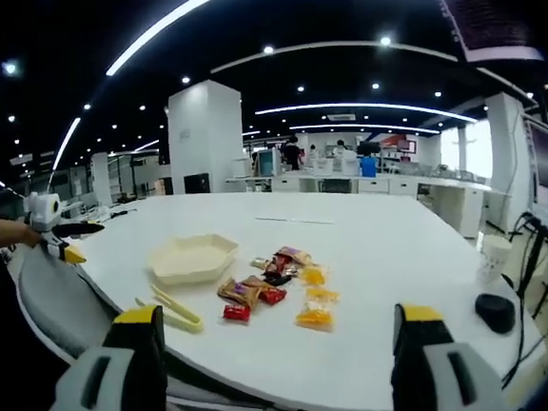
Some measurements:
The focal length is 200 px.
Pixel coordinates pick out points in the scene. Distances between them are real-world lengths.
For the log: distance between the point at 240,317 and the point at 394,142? 6.47 metres.
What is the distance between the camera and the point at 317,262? 0.40 metres.
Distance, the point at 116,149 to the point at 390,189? 7.38 metres.
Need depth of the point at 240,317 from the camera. 0.25 metres.
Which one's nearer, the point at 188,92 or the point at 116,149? The point at 188,92.
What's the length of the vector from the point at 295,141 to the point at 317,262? 4.90 metres.
